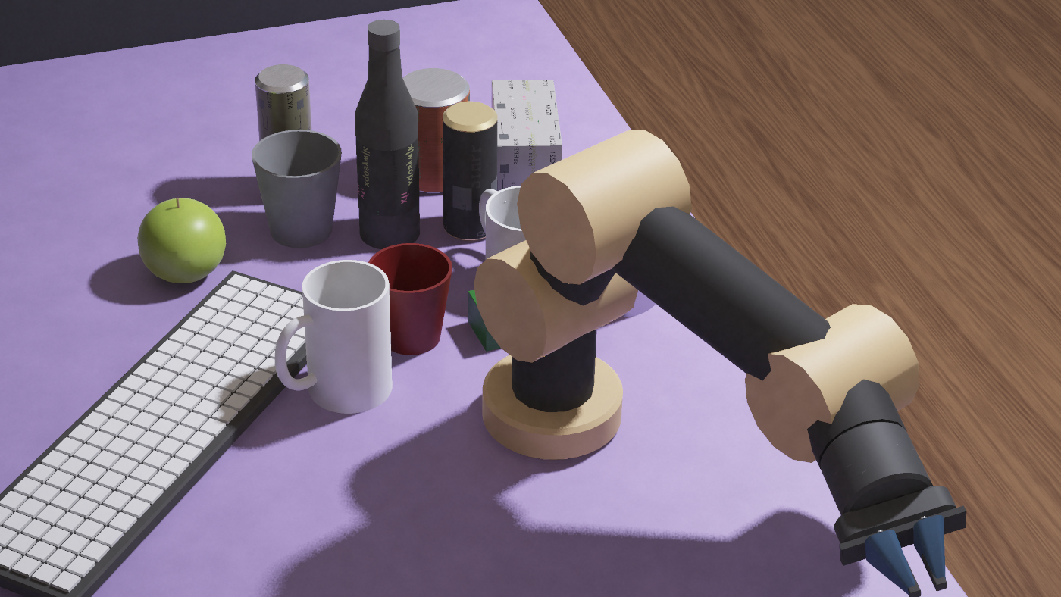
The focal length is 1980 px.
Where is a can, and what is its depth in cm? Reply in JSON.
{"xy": [467, 166], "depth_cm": 190.1}
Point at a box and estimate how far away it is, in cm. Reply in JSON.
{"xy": [525, 129], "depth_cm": 198.6}
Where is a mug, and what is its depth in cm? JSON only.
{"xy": [342, 337], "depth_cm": 169.1}
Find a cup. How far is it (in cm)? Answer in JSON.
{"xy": [415, 295], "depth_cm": 175.6}
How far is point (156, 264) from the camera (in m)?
1.85
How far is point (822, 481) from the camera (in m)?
1.68
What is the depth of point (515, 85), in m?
2.06
